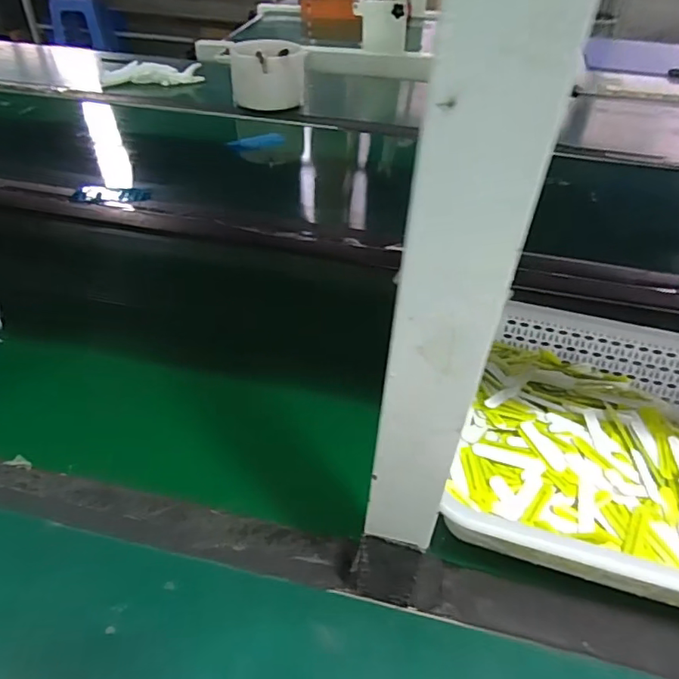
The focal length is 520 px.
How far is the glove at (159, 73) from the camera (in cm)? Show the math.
Opposite edges: (100, 79), (204, 77)
True size ≈ 25.7 cm
Apparent size = √((204 − 100)² + (79 − 77)²) = 104 px
Distance from the camera = focal length × true size / apparent size = 520 × 25.7 / 104 = 128.5 cm
